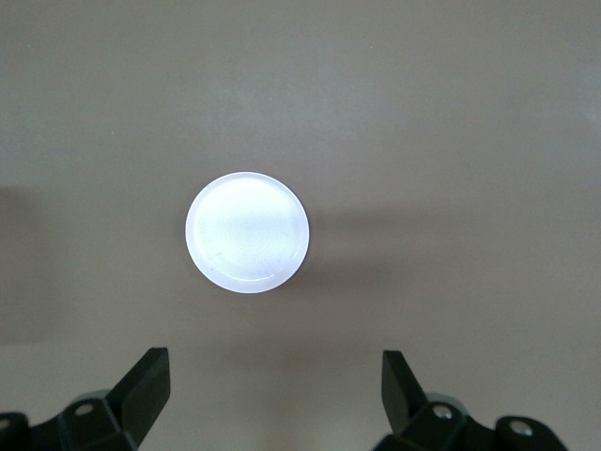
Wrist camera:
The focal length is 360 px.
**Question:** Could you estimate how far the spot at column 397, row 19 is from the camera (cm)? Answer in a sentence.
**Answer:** The depth of the spot at column 397, row 19 is 50.1 cm.

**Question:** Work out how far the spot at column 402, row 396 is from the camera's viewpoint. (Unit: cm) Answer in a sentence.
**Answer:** The depth of the spot at column 402, row 396 is 11.7 cm.

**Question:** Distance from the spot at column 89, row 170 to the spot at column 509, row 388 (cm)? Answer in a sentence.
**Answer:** The distance separating the spot at column 509, row 388 and the spot at column 89, row 170 is roughly 74.5 cm.

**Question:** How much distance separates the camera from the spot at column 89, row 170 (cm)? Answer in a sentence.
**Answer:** In camera coordinates, the spot at column 89, row 170 has a depth of 54.1 cm.

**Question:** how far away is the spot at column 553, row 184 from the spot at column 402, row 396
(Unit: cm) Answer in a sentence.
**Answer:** The spot at column 402, row 396 and the spot at column 553, row 184 are 55.4 cm apart.

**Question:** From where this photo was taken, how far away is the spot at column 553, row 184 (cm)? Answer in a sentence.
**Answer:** Relative to the camera, the spot at column 553, row 184 sits at a depth of 53.7 cm.

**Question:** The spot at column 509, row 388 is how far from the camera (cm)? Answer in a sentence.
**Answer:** From the viewpoint of this photo, the spot at column 509, row 388 is 58.8 cm away.

